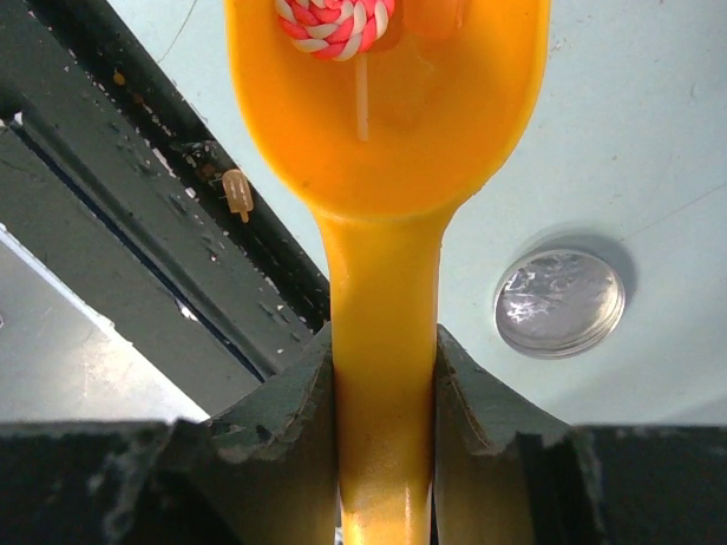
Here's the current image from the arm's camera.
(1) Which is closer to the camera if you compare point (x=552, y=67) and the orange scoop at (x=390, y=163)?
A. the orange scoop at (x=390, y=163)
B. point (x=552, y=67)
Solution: A. the orange scoop at (x=390, y=163)
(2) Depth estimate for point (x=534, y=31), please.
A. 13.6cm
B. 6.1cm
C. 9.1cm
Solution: C. 9.1cm
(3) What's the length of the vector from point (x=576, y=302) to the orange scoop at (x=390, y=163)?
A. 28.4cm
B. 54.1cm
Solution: A. 28.4cm
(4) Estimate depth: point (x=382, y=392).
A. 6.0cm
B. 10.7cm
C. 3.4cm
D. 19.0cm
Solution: B. 10.7cm
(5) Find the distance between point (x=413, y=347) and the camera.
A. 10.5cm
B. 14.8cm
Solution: A. 10.5cm
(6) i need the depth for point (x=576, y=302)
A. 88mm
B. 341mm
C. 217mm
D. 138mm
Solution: B. 341mm
